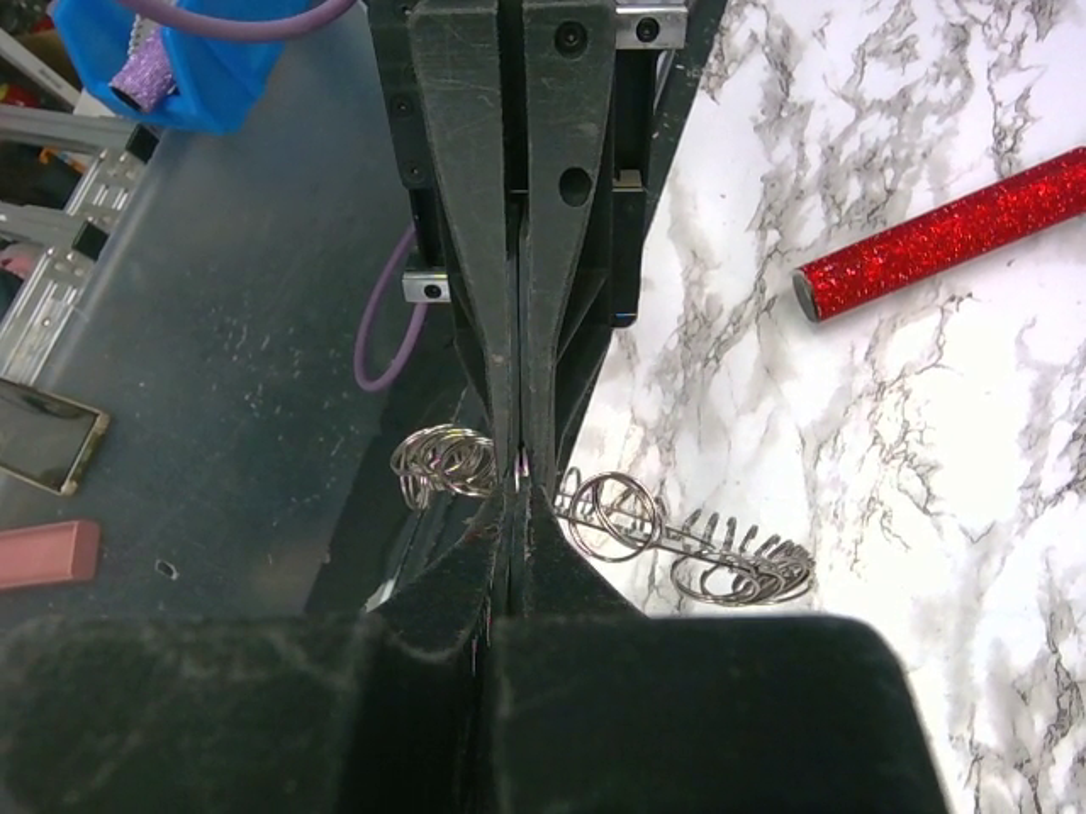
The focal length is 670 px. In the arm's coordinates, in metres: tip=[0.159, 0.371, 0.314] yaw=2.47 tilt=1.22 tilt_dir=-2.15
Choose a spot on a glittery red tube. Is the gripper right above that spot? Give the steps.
Glittery red tube: pixel (1042, 195)
Going straight down, the gripper lands at: (654, 590)
Offset right in the picture ≈ 0.253 m
Offset up in the picture ≈ 0.219 m
Picture right, in the arm's axes = (cos(yaw), sin(yaw)) = (cos(2.47), sin(2.47)) = (-0.783, 0.622)
Picture up, in the arm's axes = (-sin(yaw), cos(yaw)) = (-0.622, -0.783)
Move = offset right × picture right + offset up × picture up = 0.253 × (-0.783, 0.622) + 0.219 × (-0.622, -0.783) = (-0.334, -0.014) m
Target = tip + move = (0.159, 0.371) + (-0.334, -0.014) = (-0.175, 0.357) m
Length of the move = √((-0.334)² + (-0.014)²) = 0.334 m
Lined up (within 0.02 m)? 0.334 ≥ 0.02, so no
